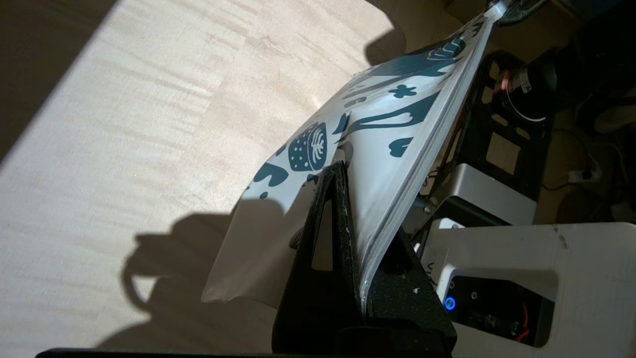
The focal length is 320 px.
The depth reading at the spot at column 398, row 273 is 8.6 cm.
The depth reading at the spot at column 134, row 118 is 20.2 cm.
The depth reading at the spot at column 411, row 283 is 8.3 cm.
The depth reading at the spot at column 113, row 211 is 19.0 cm.
